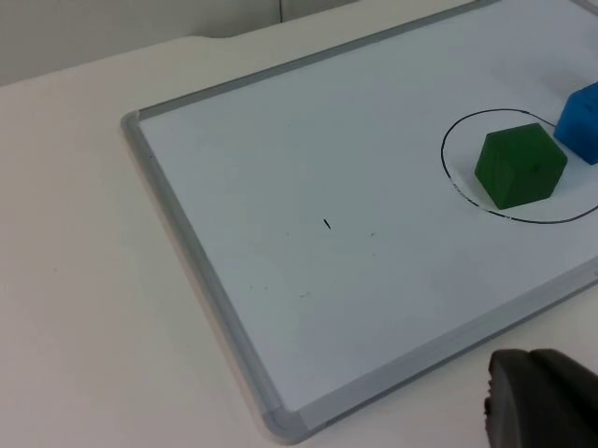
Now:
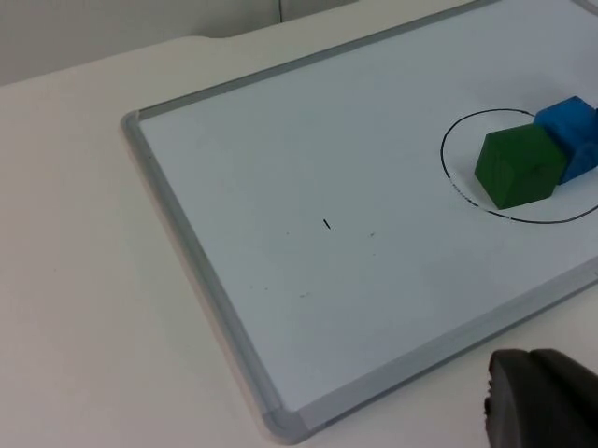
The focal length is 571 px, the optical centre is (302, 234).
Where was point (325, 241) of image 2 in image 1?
[325, 241]
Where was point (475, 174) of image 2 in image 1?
[475, 173]
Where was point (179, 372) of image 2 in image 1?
[179, 372]
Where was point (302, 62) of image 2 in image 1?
[302, 61]
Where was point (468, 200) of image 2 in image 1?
[468, 199]
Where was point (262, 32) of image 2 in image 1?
[262, 31]
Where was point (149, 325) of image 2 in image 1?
[150, 325]
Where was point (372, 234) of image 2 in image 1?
[372, 234]
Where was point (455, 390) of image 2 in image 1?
[455, 390]
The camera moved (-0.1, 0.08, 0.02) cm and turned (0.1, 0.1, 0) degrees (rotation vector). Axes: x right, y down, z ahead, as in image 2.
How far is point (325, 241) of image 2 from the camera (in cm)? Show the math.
Same point in image 1: (325, 241)
Lens distortion: small
Corrected for the turn = (325, 241) rotated by (-0.1, -0.1, 0) degrees = (324, 242)
Parallax in x = 324 - 325 = -1 px, too small to triangulate
Depth by eye ≈ 49.6 cm
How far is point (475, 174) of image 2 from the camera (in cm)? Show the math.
Same point in image 1: (475, 173)
Lens distortion: small
Corrected for the turn = (475, 173) rotated by (-0.1, -0.1, 0) degrees = (474, 174)
Parallax in x = 474 - 475 = -1 px, too small to triangulate
Depth by eye ≈ 53.5 cm
